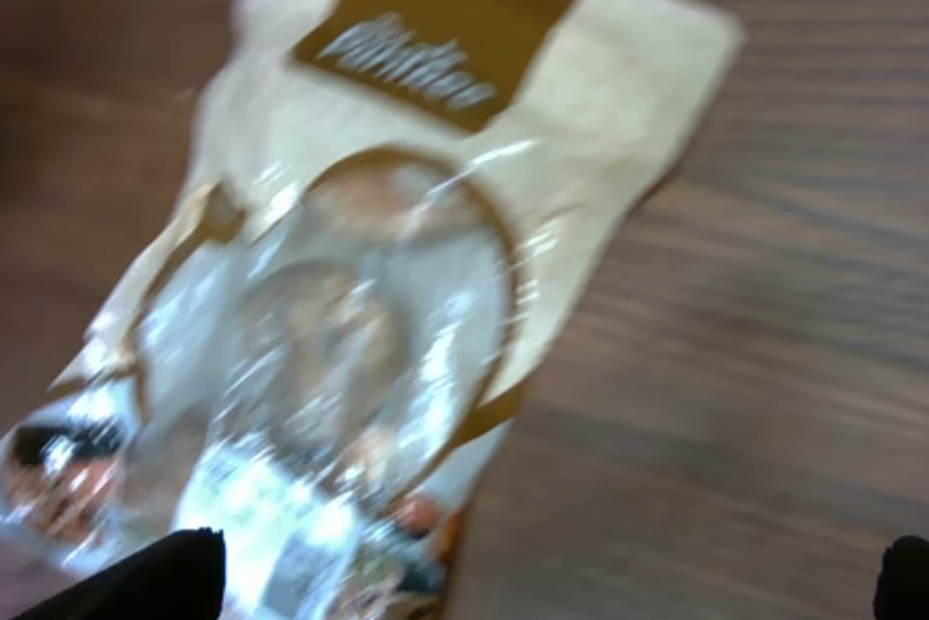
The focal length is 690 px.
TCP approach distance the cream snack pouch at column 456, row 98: 118 millimetres
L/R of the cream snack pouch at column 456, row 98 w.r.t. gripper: left
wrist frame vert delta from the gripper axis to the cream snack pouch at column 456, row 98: 48 millimetres up
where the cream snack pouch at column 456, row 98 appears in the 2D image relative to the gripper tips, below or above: above
